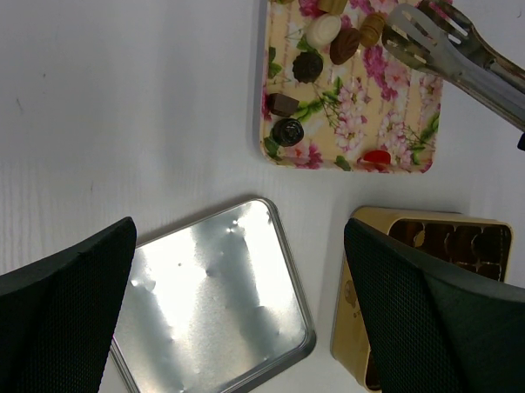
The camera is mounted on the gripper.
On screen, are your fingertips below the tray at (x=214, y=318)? No
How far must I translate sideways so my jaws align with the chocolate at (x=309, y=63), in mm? Right: 64 mm
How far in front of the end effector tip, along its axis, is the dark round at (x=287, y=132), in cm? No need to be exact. 16 cm
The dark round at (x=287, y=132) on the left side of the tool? No
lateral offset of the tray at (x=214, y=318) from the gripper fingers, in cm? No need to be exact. Left: 3 cm
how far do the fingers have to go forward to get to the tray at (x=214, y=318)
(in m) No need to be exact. 0.03 m
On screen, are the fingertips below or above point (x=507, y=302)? Above
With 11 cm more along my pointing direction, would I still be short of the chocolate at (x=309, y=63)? Yes
